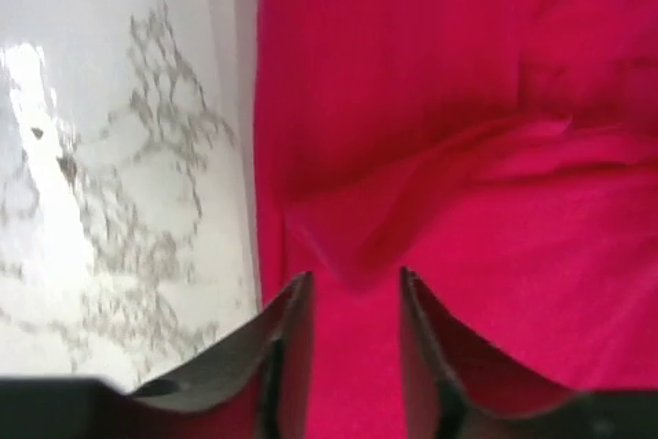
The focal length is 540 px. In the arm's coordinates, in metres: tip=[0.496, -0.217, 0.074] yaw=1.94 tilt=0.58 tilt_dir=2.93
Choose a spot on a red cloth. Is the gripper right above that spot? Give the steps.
Red cloth: pixel (494, 59)
Spot straight below the gripper: (315, 224)
Error right in the image ≈ 0.066 m
Error up in the image ≈ 0.051 m
Image right, in the arm's axes = (cos(yaw), sin(yaw)) = (cos(1.94), sin(1.94)) = (-0.361, 0.933)
Image up, in the arm's axes = (-sin(yaw), cos(yaw)) = (-0.933, -0.361)
Move = error right × image right + error up × image up = 0.066 × (-0.361, 0.933) + 0.051 × (-0.933, -0.361) = (-0.071, 0.043) m
New position = tip + move = (0.496, -0.217) + (-0.071, 0.043) = (0.425, -0.174) m
Distance to move = √((-0.071)² + 0.043²) = 0.083 m
Lined up (within 0.02 m)? 0.083 ≥ 0.02, so no
